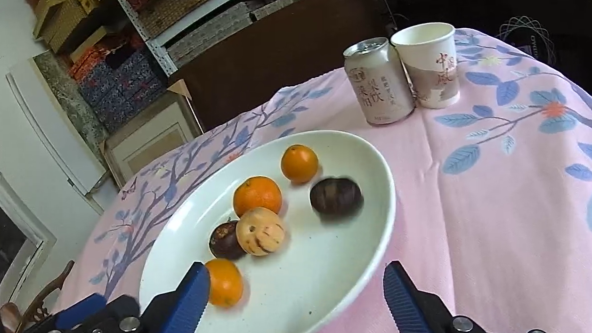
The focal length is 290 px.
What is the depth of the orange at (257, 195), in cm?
27.8
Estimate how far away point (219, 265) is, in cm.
21.6
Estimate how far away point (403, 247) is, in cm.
19.7
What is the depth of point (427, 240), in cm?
18.9
